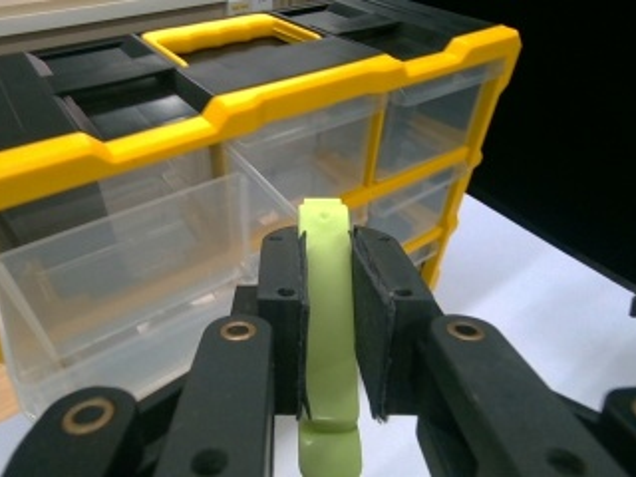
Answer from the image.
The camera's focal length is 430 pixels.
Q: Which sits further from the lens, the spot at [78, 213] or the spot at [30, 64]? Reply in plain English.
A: The spot at [30, 64], I'd say.
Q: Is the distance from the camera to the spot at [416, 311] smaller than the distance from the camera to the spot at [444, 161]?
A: yes
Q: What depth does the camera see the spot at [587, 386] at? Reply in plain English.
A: Close to 47 cm.
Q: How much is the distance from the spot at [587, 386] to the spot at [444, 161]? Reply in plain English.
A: It's about 29 cm.
